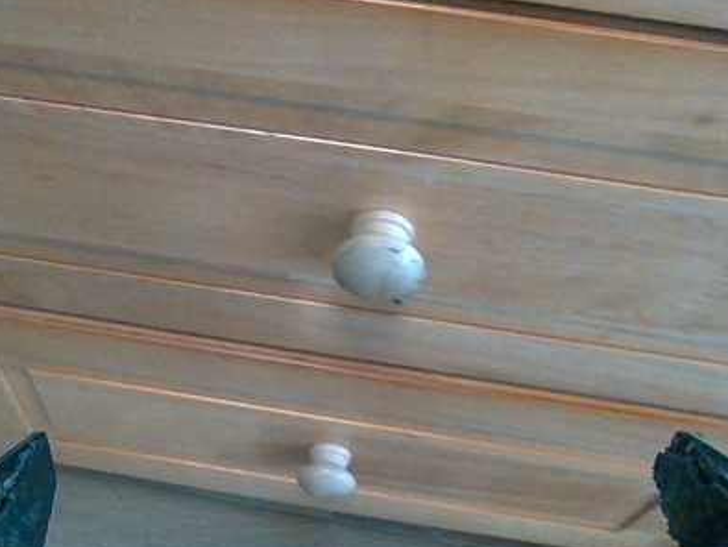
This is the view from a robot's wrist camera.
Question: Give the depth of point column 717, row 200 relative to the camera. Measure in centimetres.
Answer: Roughly 19.4 centimetres.

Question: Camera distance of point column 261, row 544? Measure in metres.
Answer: The camera is 0.469 metres from point column 261, row 544.

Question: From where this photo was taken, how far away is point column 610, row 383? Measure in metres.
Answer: 0.262 metres or so.

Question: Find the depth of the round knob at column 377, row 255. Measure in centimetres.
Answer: It's roughly 19.7 centimetres from the lens.

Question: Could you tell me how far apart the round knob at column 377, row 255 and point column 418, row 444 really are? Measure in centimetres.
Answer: Close to 14.1 centimetres.

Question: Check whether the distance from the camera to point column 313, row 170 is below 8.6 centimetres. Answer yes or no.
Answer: no

